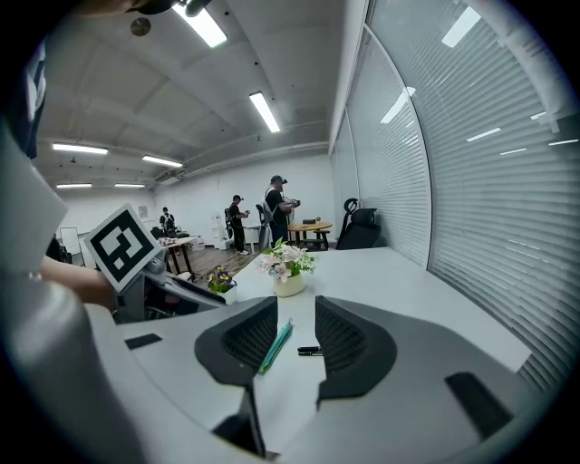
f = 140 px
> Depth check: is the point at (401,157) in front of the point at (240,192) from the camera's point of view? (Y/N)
Y.
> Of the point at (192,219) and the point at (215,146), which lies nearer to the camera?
The point at (215,146).
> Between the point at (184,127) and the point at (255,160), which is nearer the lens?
The point at (184,127).
